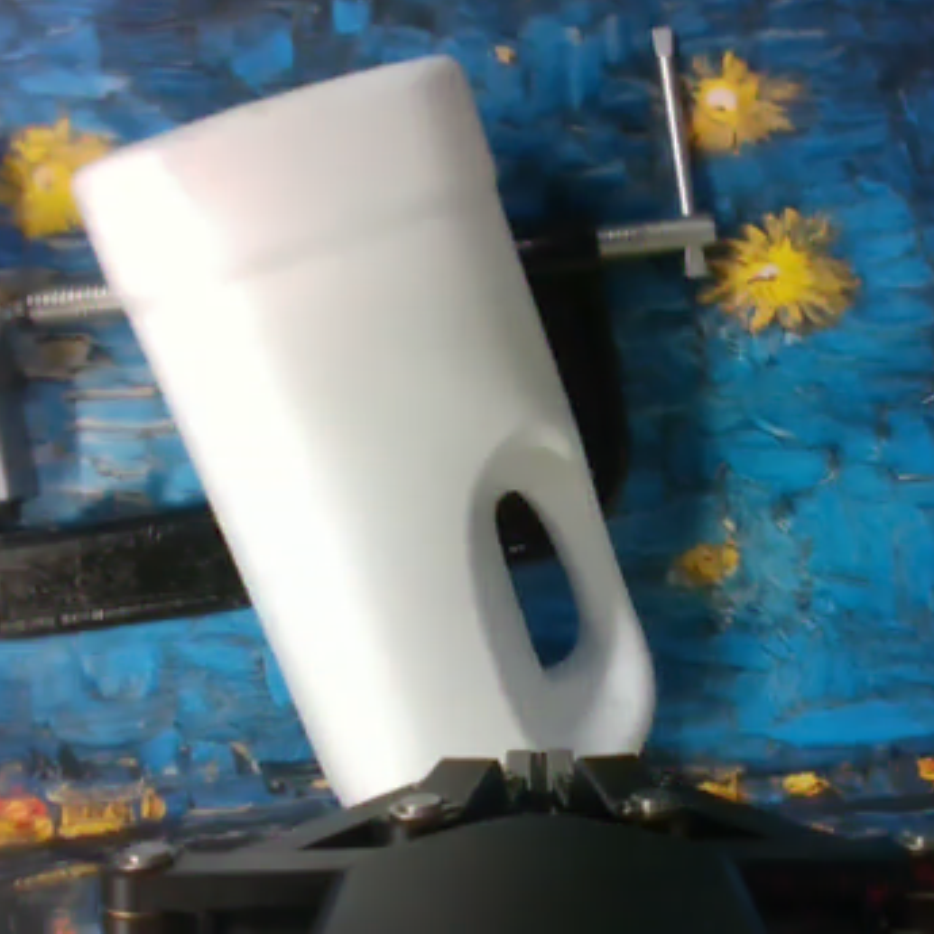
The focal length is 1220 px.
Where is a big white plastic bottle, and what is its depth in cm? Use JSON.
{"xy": [296, 220], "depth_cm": 35.5}
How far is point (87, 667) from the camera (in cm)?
49.2
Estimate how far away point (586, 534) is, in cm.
44.5
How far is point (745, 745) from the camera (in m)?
0.503
